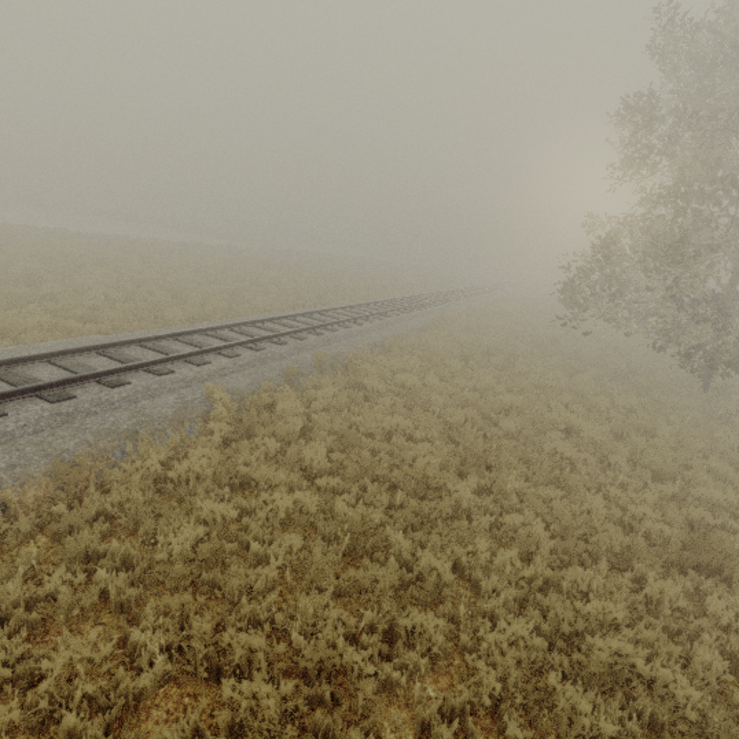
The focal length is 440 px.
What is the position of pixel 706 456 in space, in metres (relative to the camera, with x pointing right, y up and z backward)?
(9.38, -2.41, -11.80)

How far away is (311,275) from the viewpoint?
34.9 m

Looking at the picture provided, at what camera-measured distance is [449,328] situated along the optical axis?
22315 mm

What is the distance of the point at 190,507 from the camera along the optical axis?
21.9 ft

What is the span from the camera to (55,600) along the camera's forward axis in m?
5.24

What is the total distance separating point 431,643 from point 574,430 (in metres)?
8.70

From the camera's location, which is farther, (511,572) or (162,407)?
(162,407)

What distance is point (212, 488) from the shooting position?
6.93 meters

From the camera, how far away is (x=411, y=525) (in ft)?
23.2

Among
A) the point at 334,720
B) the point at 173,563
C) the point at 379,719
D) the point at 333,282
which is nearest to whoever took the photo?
the point at 334,720

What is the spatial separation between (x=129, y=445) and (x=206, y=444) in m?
1.20

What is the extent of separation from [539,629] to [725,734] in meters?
1.87

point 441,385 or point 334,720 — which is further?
point 441,385

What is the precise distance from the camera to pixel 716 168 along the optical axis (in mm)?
13926

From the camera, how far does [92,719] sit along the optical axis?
151 inches

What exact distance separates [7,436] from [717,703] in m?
10.1

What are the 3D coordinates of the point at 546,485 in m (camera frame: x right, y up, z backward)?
(3.79, -2.47, -9.31)

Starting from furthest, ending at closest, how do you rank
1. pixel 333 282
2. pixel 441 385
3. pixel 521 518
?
pixel 333 282 → pixel 441 385 → pixel 521 518

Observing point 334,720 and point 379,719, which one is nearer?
point 334,720

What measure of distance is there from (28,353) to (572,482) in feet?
39.3

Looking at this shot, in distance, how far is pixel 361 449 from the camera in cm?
903

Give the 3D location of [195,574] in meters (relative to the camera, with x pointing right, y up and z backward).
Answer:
(-2.06, -2.44, -5.50)

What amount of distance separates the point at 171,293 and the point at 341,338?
8735 millimetres
